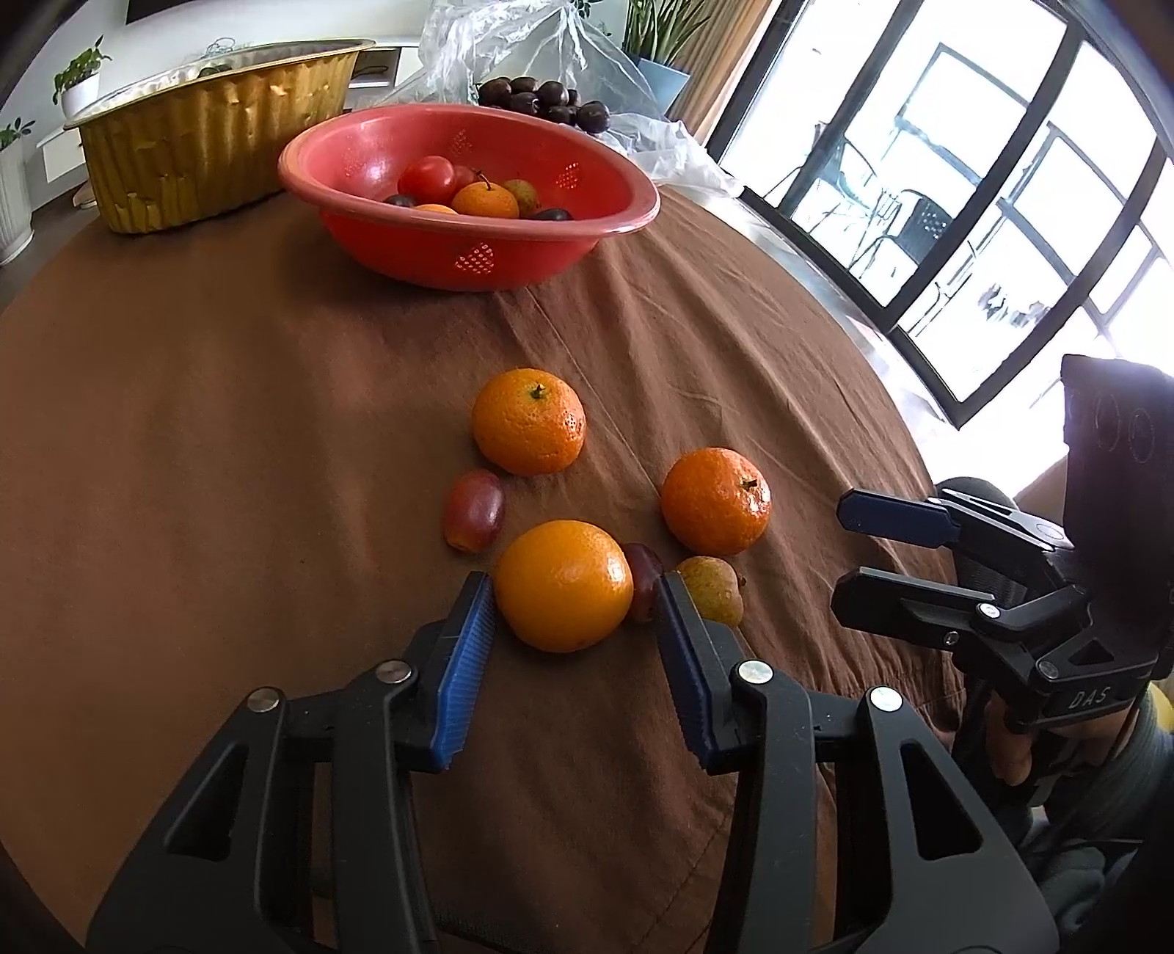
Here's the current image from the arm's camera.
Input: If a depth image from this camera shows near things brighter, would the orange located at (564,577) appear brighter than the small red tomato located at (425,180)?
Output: yes
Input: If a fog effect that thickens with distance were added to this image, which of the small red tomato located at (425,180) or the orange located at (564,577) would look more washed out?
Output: the small red tomato
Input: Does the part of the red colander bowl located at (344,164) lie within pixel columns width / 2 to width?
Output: no
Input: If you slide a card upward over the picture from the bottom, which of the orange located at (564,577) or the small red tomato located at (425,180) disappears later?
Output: the small red tomato
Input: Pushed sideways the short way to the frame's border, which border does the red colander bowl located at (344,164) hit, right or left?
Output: left
